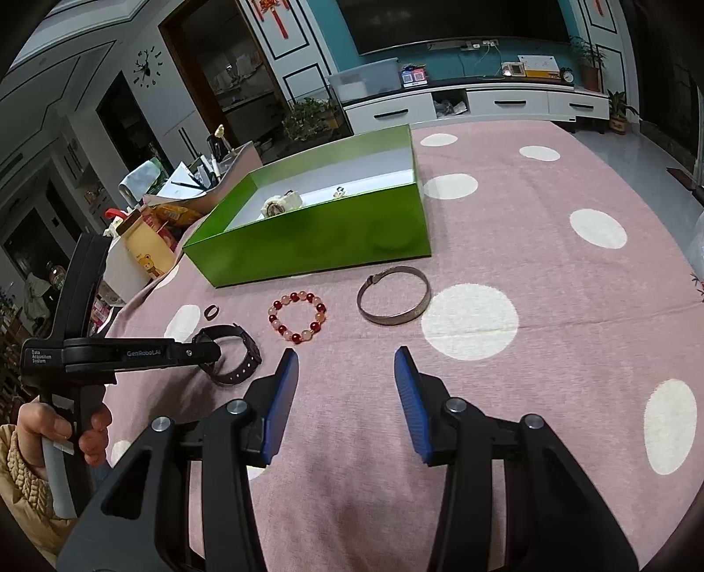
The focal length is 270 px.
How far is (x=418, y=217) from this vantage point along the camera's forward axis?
210 millimetres

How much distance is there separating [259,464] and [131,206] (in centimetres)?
76.4

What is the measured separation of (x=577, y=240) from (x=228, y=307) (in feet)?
1.239

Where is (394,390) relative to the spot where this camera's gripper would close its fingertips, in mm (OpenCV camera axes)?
(29, 32, 37)

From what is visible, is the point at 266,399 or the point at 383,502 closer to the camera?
the point at 266,399

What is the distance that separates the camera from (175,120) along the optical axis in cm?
204.0

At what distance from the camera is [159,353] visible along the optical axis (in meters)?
0.151

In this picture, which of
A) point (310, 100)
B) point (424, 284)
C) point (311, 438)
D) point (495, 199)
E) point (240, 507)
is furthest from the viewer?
point (310, 100)

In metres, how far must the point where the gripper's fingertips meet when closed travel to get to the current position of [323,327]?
0.097

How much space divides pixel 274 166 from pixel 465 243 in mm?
323

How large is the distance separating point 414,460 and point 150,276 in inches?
23.07

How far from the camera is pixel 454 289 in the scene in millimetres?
204

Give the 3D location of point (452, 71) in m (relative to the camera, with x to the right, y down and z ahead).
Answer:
(0.768, -1.569, 1.413)

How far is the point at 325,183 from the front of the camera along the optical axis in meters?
0.413

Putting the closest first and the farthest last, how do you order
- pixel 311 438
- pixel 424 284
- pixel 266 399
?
pixel 266 399 → pixel 311 438 → pixel 424 284

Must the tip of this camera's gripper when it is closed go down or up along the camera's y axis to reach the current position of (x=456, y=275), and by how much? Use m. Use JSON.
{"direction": "up", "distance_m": 0.045}

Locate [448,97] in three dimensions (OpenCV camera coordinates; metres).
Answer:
(0.681, -1.288, 1.428)

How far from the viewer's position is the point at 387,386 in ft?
0.558

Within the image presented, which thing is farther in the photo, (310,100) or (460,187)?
(310,100)

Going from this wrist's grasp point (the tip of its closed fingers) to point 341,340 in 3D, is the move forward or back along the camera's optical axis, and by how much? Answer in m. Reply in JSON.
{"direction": "forward", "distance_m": 0.080}

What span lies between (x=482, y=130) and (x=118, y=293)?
0.791m

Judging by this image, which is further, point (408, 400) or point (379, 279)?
point (379, 279)

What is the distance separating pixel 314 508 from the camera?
12.3 cm

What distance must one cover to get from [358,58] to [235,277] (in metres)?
2.068

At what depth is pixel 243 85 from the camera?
3.057m

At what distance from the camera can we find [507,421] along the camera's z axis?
70 mm

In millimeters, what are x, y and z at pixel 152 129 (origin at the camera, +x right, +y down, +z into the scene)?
(-2267, -1809, 2111)
